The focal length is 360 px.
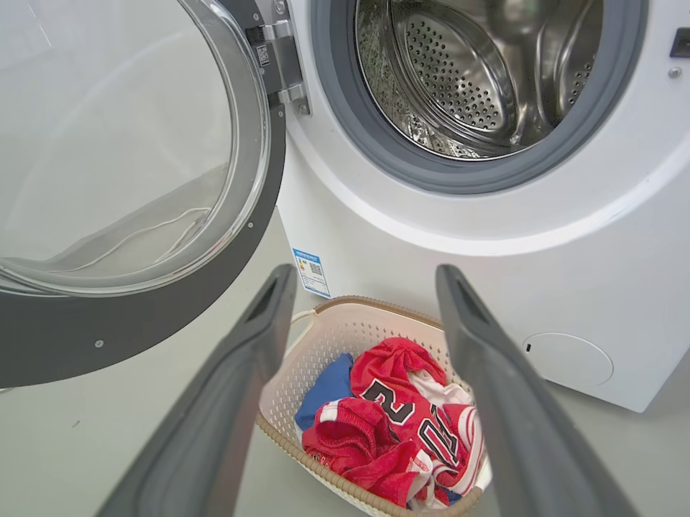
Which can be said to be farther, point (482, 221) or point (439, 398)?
point (439, 398)

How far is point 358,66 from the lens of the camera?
463 millimetres

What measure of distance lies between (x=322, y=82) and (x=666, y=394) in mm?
682

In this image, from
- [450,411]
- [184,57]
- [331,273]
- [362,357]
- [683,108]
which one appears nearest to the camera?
[683,108]

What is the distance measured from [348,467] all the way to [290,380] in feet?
0.50

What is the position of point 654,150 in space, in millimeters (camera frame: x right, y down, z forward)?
(280, -98, 302)

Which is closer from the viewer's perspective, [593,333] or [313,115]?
[593,333]

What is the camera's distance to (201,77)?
40.9 centimetres

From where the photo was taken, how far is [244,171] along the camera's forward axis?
1.527 ft

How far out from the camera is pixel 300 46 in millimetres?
451

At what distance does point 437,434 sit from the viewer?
16.97 inches

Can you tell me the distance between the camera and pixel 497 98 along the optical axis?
2.265 feet

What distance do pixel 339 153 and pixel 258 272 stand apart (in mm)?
479

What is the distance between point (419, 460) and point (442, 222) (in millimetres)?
297

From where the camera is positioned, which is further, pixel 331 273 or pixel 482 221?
pixel 331 273

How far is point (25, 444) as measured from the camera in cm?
62.7

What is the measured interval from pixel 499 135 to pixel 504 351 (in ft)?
2.50

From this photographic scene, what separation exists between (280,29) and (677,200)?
0.47 metres

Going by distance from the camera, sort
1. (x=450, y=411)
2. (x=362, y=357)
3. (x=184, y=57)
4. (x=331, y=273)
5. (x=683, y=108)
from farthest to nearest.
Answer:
1. (x=331, y=273)
2. (x=362, y=357)
3. (x=450, y=411)
4. (x=184, y=57)
5. (x=683, y=108)

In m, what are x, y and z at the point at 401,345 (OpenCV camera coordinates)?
(0.086, 0.133, 0.543)

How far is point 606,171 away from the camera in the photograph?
337 mm

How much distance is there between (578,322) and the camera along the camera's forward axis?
43.5 centimetres

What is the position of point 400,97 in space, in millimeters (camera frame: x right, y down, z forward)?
(120, -351, 758)
